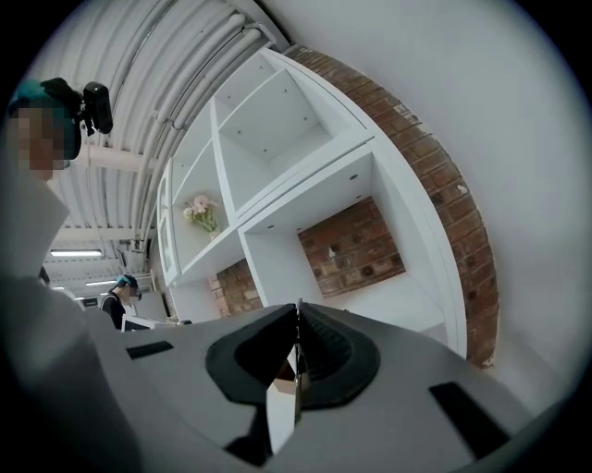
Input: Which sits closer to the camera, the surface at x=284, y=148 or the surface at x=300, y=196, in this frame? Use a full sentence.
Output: In the depth comparison of the surface at x=284, y=148 and the surface at x=300, y=196, the closer one is the surface at x=300, y=196.
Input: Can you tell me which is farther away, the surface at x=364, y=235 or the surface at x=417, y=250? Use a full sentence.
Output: Looking at the surface at x=364, y=235 and the surface at x=417, y=250, the one further back is the surface at x=364, y=235.
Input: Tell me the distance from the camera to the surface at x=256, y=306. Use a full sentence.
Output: The camera sees the surface at x=256, y=306 at a depth of 0.679 meters.
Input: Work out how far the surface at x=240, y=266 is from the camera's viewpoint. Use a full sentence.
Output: The distance between the lens and the surface at x=240, y=266 is 0.726 meters.
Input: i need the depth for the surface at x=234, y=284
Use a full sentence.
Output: Along the camera's viewing axis, the surface at x=234, y=284 is 0.760 meters out.
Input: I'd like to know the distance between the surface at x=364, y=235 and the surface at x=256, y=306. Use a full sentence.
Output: The vector from the surface at x=364, y=235 to the surface at x=256, y=306 has a length of 0.628 meters.
